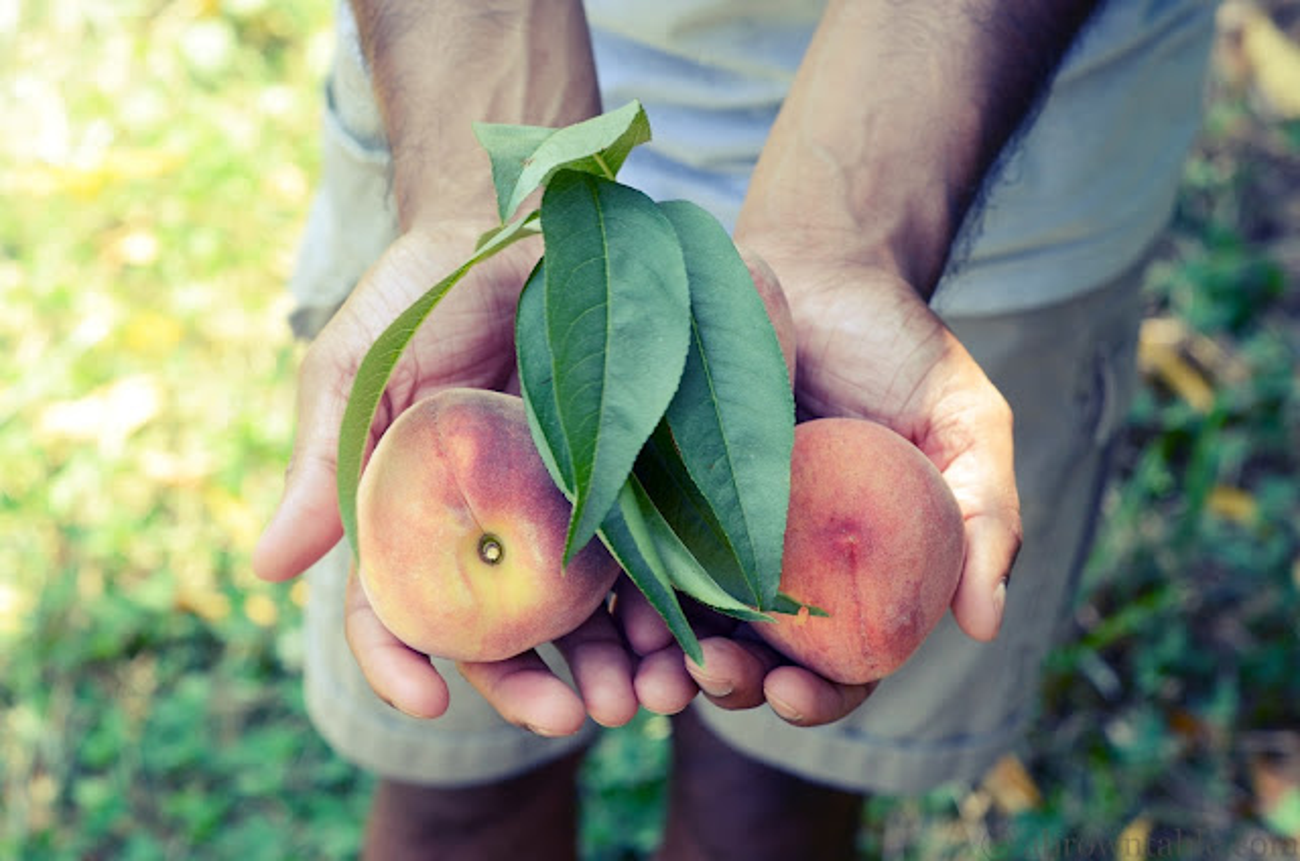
Along the camera's viewing axis, the green leaf located at (732,401) is 0.542 m out.
Judging from the image, the green leaf located at (732,401) is about 0.110 m long.
The range from the camera to the ripe peach located at (470,533) is 0.554 m.
The physical width of the ripe peach located at (470,533) comes out to 0.075 m.
In reality, the green leaf located at (732,401) is 0.034 m wide.
